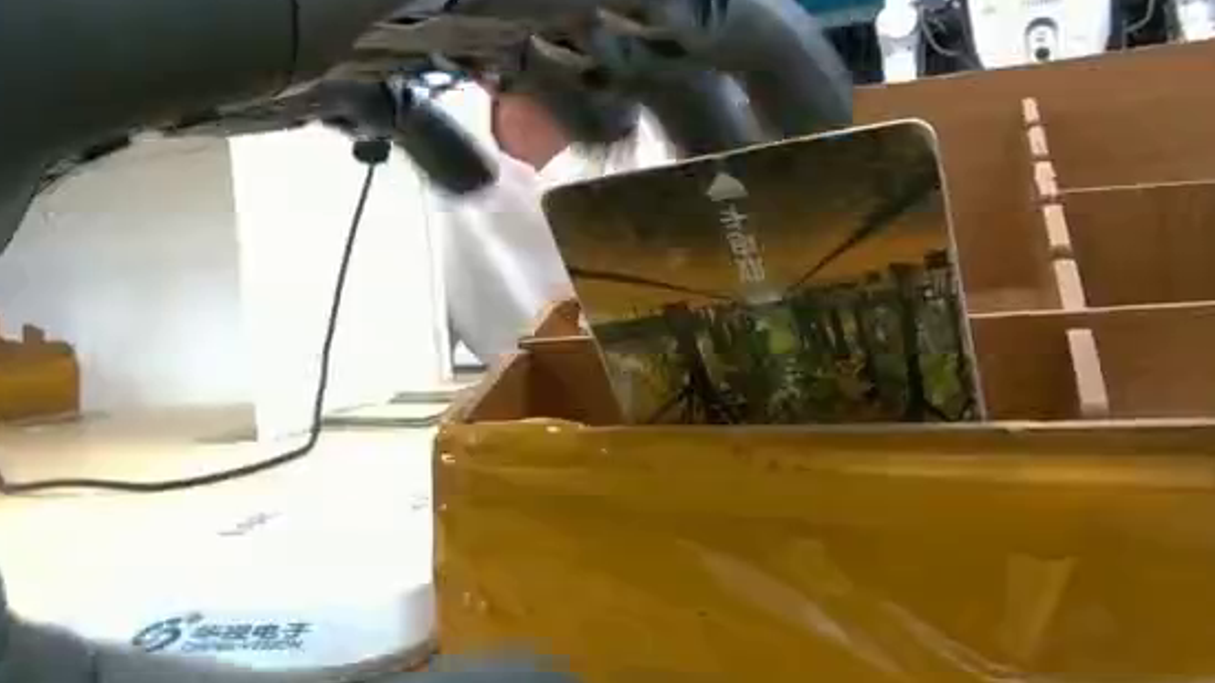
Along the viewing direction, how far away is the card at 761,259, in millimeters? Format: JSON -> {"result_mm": 125}
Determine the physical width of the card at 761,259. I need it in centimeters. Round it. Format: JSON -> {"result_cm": 5}
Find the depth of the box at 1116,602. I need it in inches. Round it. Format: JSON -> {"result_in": 5}
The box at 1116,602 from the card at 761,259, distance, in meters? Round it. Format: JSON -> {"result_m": 0.06}
